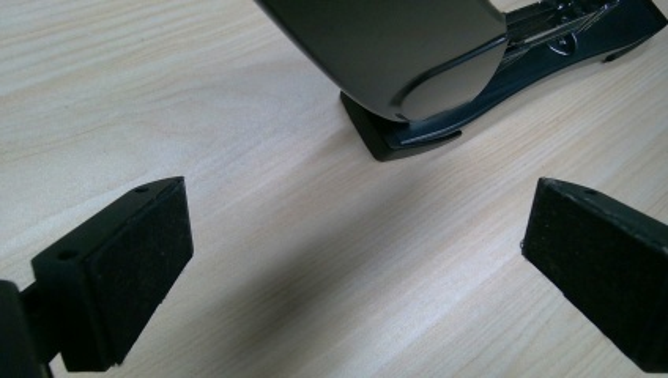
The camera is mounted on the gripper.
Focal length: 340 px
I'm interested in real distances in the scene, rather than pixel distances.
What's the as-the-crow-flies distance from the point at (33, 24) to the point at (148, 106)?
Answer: 2.6 in
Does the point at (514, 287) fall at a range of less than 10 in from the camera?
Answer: yes
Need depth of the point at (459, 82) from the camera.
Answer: 4.4 in
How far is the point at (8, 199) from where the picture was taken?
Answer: 5.3 in
